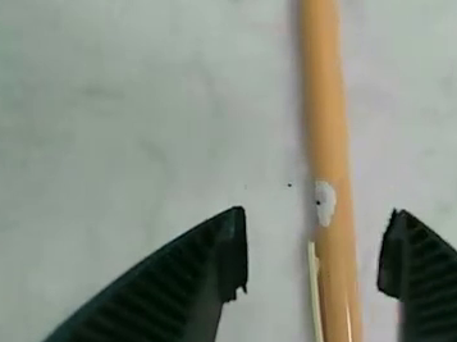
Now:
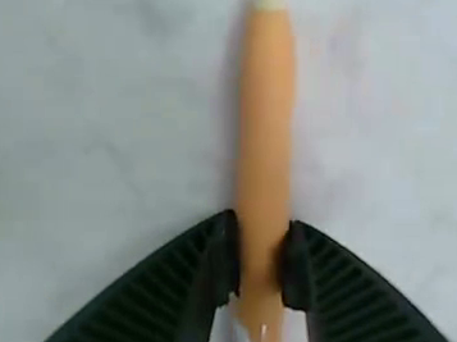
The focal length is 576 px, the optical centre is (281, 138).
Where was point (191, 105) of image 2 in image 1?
[261, 41]
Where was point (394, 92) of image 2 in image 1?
[391, 30]
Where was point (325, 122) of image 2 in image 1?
[348, 49]
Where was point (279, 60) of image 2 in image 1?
[318, 6]
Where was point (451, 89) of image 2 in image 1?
[426, 27]
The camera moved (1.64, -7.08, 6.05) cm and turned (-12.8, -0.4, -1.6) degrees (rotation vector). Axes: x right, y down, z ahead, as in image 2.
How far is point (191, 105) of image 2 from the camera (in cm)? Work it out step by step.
Same point in image 1: (261, 41)
Lens distortion: small
Without the rotation = (261, 41) rotated by (12.8, 0.4, 1.6) degrees = (269, -99)
Parallax in y = -99 - 105 = -204 px
Pixels from centre = -99 - 138 = -237 px
Depth = (focal length · move down - pixels from centre · move ahead) / parallax = (576 · (-7.08) - (-237) · 6.05) / (-204) = (-4078.08 - (-1433.85)) / (-204) = -2644.23 / (-204) = 13.0 cm
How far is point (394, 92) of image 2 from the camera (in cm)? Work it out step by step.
Same point in image 1: (391, 30)
Lens distortion: small
Without the rotation = (391, 30) rotated by (12.8, 0.4, 1.6) degrees = (408, -108)
Parallax in y = -108 - 92 = -200 px
Pixels from centre = -108 - 138 = -246 px
Depth = (focal length · move down - pixels from centre · move ahead) / parallax = (576 · (-7.08) - (-246) · 6.05) / (-200) = (-4078.08 - (-1488.3)) / (-200) = -2589.78 / (-200) = 12.9 cm
